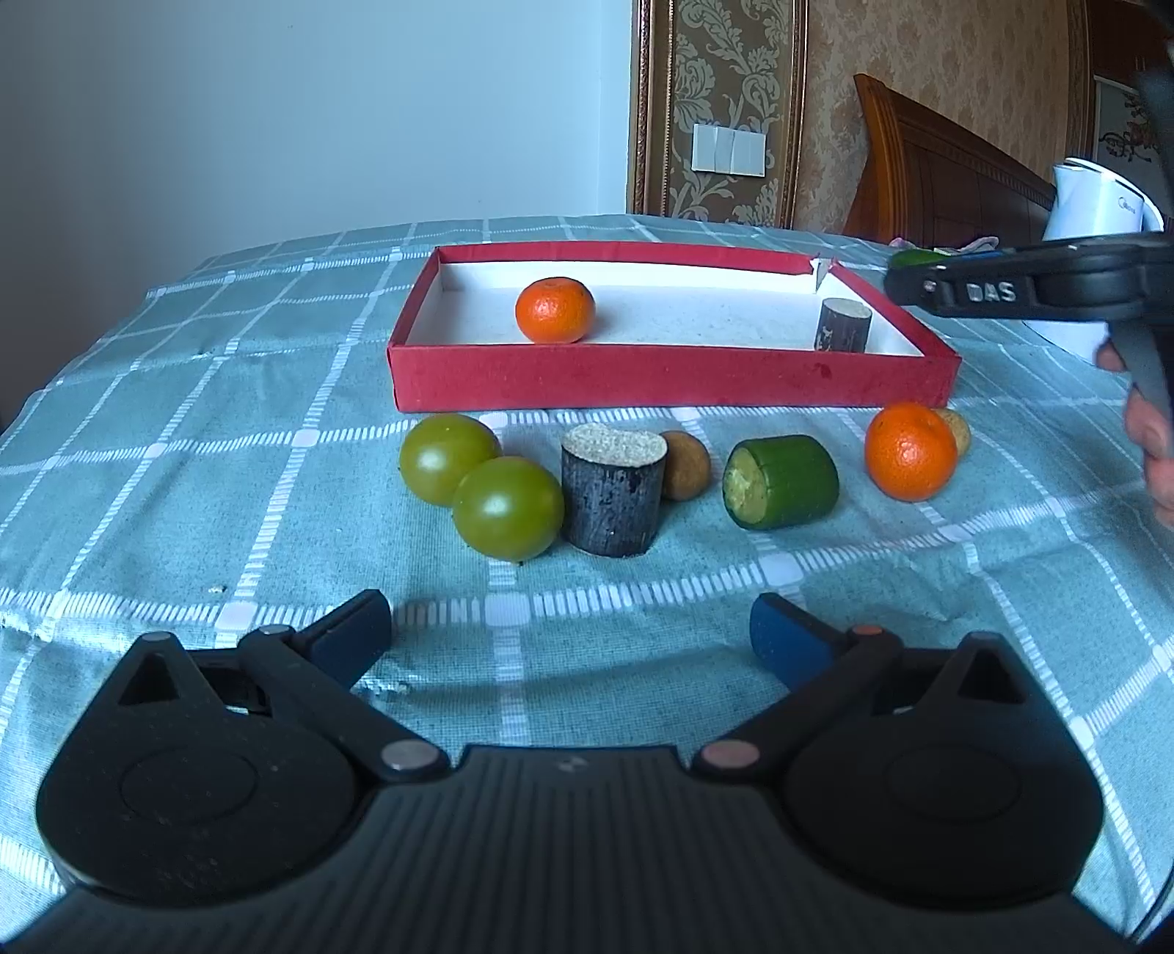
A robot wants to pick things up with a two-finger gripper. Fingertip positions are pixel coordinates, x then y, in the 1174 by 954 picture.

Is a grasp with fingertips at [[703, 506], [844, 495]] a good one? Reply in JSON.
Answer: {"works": true}

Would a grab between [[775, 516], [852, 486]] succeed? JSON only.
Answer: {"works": false, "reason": "finger_hits_object"}

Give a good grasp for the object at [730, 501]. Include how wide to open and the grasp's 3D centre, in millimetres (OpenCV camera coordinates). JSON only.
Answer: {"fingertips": [[697, 511], [846, 491]], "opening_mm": 67, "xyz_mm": [77, 14, 194]}

